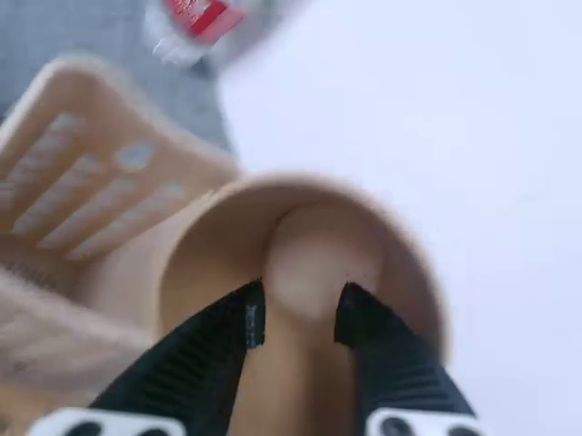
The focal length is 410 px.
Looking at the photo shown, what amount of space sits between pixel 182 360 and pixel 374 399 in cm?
4.2

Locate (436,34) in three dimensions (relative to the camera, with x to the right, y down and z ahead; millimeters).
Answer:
(106, -128, 294)

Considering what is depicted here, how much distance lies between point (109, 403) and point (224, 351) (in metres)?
0.027

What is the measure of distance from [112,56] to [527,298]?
0.373m

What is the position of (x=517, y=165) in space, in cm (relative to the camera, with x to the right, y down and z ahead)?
(15.3, -3.2, 27.5)

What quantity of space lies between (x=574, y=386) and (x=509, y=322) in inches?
2.11

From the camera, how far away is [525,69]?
0.883ft

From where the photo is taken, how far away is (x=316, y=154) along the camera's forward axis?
345 mm

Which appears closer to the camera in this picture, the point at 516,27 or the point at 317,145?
the point at 516,27

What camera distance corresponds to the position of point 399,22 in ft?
1.001

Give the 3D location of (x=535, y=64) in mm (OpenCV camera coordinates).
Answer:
(160, -97, 266)

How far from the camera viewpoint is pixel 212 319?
0.107m

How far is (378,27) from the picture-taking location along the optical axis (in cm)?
31.2

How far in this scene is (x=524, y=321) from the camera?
0.280m

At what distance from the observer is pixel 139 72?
0.366 metres

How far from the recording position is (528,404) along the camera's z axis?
0.920ft

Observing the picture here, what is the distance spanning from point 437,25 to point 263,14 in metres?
0.152

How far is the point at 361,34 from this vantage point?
31.9 cm

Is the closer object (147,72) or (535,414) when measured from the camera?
(535,414)

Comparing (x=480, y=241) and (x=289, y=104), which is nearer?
(x=480, y=241)

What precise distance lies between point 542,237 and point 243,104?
262mm
